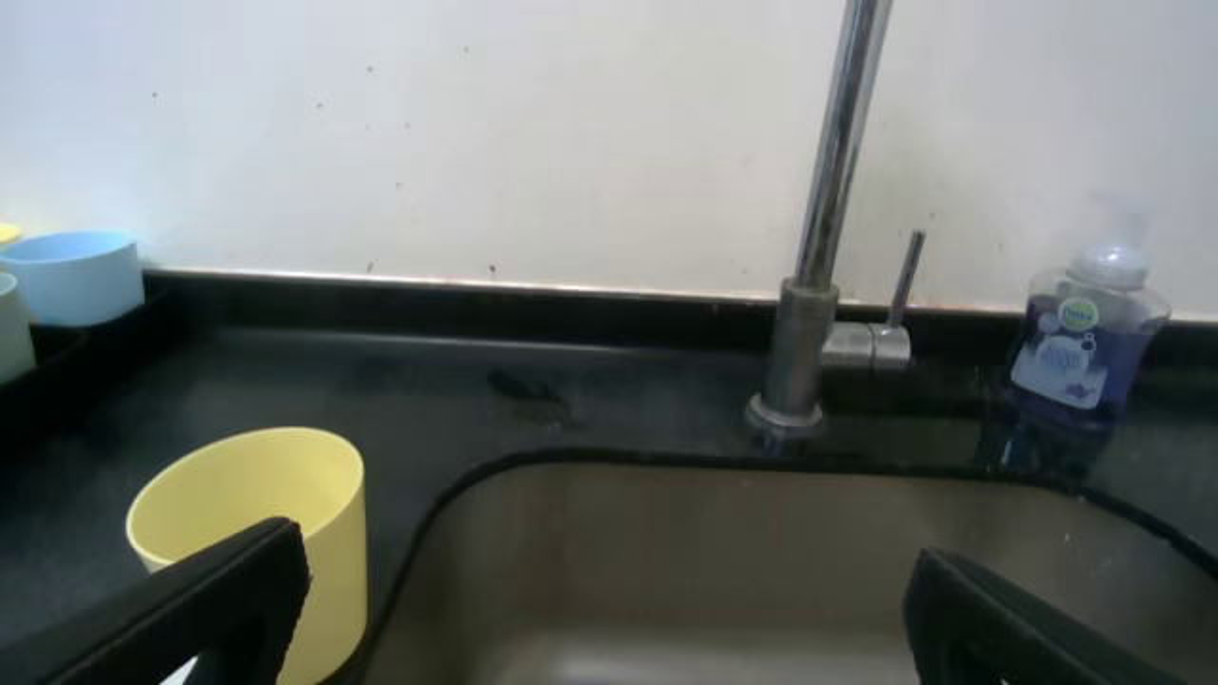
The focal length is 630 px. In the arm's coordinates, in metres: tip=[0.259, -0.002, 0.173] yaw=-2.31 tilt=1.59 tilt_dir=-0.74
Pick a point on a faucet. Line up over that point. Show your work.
Faucet: at (819, 286)
Where the gripper would land: below the image
Gap right in the image ~ 0.129 m
Gap up in the image ~ 0.301 m
Image right, in the arm's axes = (cos(yaw), sin(yaw)) = (cos(-2.31), sin(-2.31)) = (-0.674, -0.739)
Image up, in the arm's axes = (-sin(yaw), cos(yaw)) = (0.739, -0.674)
Move = gap right * image right + gap up * image up = 0.129 * (-0.674, -0.739) + 0.301 * (0.739, -0.674) = (0.135, -0.298) m
Goal = tip + move = (0.259, -0.002) + (0.135, -0.298) = (0.394, -0.300) m
Length of the move = sqrt(0.135**2 + (-0.298)**2) = 0.327 m
Lined up to begin with (within 0.02 m)? 0.327 >= 0.02, so no
